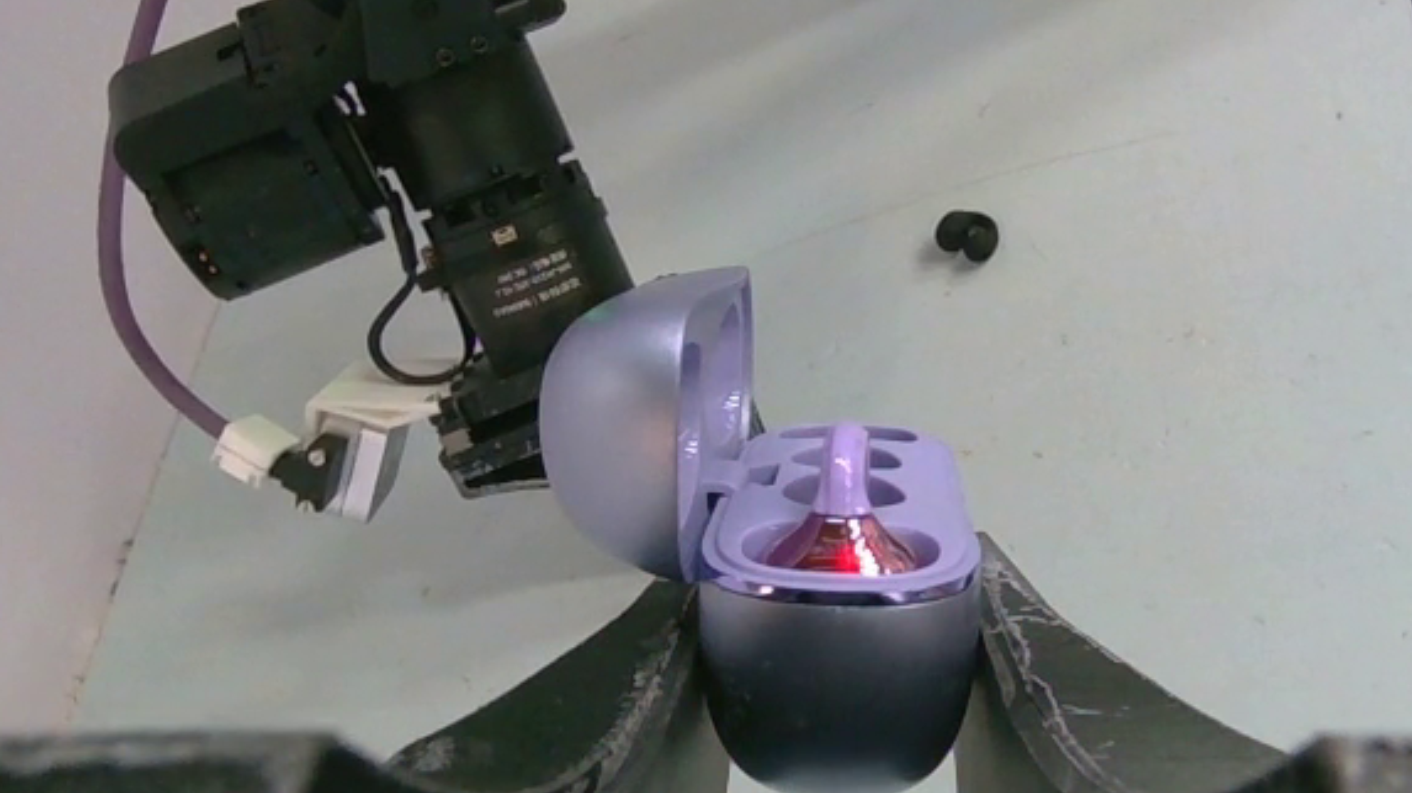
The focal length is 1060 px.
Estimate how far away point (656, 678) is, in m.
0.093
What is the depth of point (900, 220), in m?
0.467
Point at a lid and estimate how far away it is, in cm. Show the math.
Pixel: (649, 370)
Edges: (645, 286), (645, 567)
Apparent span = 567 − 286 = 281 px
Real span ≈ 2.8 cm
Depth = focal length × real span / apparent span = 1060 × 2.8 / 281 = 10.6 cm
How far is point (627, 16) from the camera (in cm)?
63.4
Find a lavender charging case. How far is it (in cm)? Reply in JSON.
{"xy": [836, 648], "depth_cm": 9.5}
